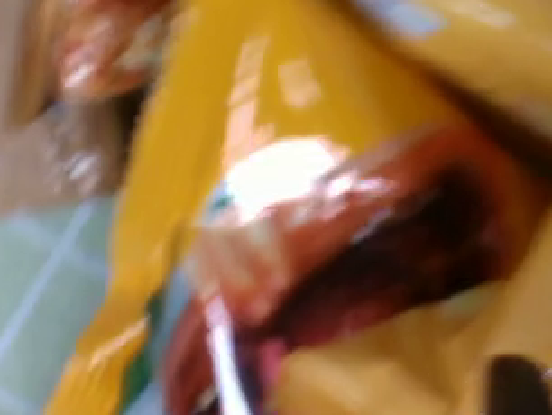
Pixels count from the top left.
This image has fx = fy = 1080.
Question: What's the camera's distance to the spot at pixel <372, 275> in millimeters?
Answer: 166 mm.

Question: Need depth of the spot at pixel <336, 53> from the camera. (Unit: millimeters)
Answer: The spot at pixel <336, 53> sits about 159 mm away.

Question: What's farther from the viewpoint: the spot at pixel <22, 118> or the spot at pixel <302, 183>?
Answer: The spot at pixel <22, 118>, it's more distant.

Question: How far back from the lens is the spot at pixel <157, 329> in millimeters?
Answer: I'd say 195 mm.

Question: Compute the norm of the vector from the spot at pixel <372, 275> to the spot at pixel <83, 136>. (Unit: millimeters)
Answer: The distance is about 74 mm.

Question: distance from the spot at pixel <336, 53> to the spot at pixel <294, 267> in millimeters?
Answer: I'd say 34 mm.

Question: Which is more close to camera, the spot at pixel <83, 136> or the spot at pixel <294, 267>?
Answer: The spot at pixel <294, 267> is nearer the lens.

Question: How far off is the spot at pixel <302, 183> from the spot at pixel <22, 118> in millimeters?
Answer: Straight line: 72 mm.

